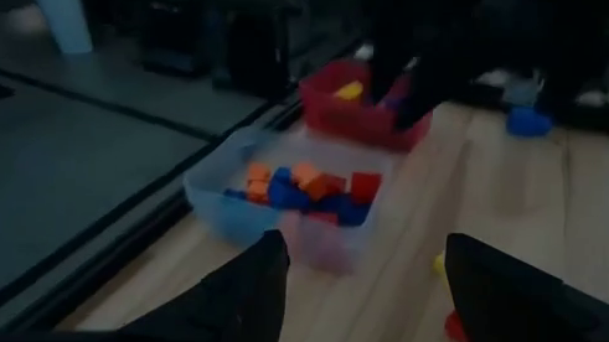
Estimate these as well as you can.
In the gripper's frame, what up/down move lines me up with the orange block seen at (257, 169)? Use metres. down: 0.085
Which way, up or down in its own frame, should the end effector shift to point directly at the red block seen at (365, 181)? down
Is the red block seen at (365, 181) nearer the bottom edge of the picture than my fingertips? Nope.
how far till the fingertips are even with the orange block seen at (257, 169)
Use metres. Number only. 0.342
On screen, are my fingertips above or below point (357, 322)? Above.
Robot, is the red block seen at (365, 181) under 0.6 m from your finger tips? Yep.
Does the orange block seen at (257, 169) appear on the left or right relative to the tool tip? left
